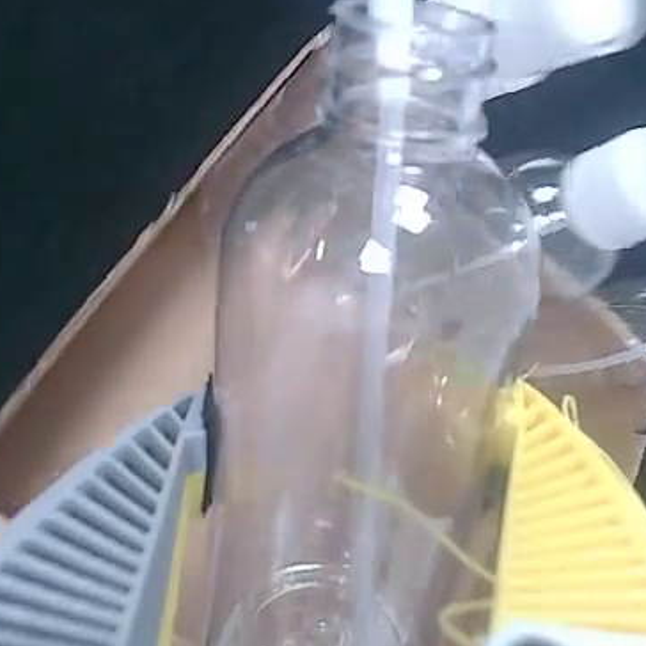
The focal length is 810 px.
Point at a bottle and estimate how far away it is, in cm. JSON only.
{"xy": [332, 584], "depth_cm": 11.4}
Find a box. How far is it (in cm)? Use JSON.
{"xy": [135, 348], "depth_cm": 22.7}
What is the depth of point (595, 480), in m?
0.108
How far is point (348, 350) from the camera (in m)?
0.104
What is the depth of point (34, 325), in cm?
22.0
